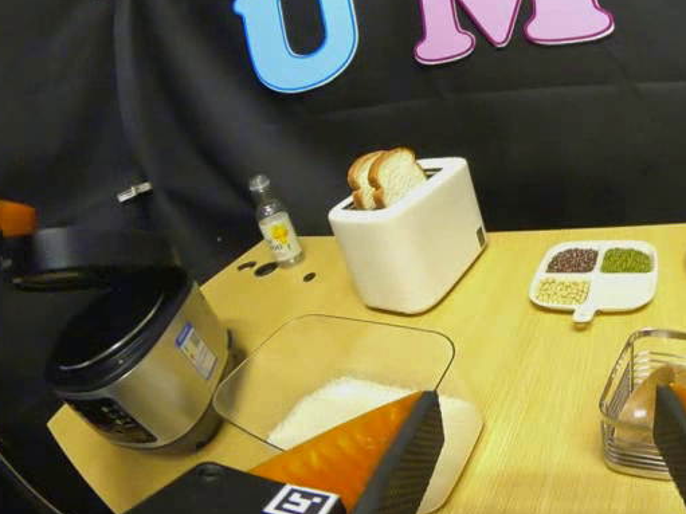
camera depth of the point at (282, 345): 17 in
lens-to-point at (595, 420) distance: 12 in
the point at (560, 334) depth: 16 in
the point at (637, 30) z distance from camera: 18 in
shallower of the point at (368, 94) and the point at (289, 212): The point at (368, 94)
estimated depth of the point at (681, 232): 19 in
